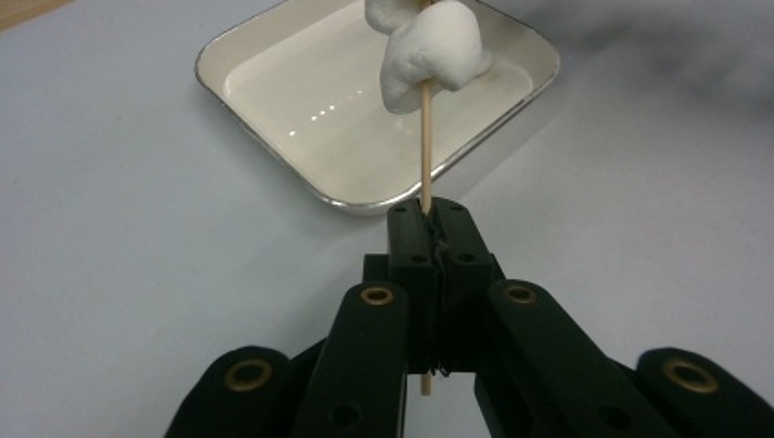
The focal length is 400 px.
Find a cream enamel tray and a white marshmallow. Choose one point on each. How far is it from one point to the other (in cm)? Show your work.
Cream enamel tray: at (289, 68), depth ≈ 23.0 cm
White marshmallow: at (433, 44), depth ≈ 11.0 cm
Gap in the image plane ≈ 8.0 cm
Depth gap = 23.0 − 11.0 = 12.0 cm
Total distance = √(gap in the image plane² + depth gap²) = √(8.0² + 12.0²) = 14.4 cm
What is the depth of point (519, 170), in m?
0.188
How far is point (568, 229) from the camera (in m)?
0.171
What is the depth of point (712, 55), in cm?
22.4
